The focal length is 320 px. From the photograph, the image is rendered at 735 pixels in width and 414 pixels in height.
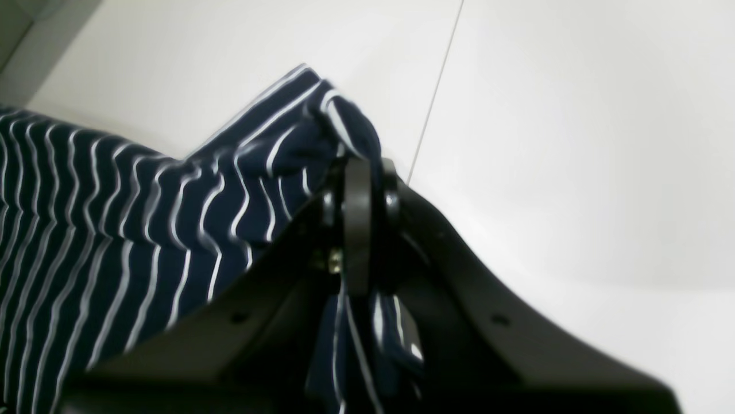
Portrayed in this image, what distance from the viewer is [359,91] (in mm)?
233

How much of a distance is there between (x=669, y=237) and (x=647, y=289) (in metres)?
0.033

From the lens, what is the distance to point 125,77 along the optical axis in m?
0.299

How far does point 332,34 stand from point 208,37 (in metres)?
0.122

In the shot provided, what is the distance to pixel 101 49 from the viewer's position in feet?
1.036

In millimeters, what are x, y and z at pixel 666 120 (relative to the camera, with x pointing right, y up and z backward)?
(183, 53, -191)

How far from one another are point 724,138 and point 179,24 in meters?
0.427

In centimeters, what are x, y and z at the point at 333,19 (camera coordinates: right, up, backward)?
(-2.9, 15.2, -25.4)

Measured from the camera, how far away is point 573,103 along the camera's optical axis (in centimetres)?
20.4

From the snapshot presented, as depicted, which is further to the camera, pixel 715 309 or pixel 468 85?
pixel 468 85

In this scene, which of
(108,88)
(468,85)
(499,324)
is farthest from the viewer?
(108,88)

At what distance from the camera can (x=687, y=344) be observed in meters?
0.156

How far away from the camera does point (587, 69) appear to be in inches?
8.09

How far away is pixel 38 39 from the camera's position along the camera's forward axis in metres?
0.345

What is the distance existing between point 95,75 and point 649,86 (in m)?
0.467

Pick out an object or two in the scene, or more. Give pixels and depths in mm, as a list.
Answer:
- table (575,143): 199 mm

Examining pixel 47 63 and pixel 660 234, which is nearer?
pixel 660 234

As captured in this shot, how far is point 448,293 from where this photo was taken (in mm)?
65
